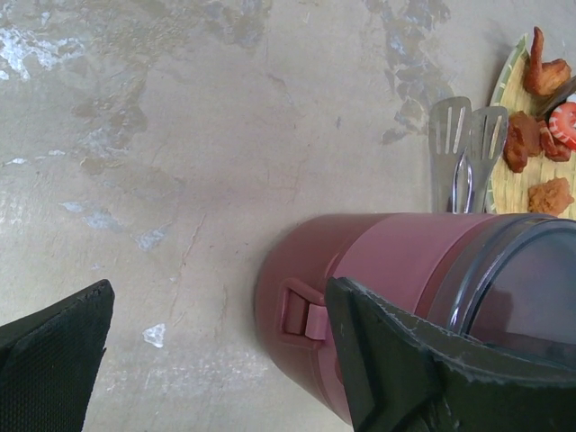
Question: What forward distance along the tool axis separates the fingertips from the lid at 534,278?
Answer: 0.6 in

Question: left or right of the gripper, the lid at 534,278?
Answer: Right

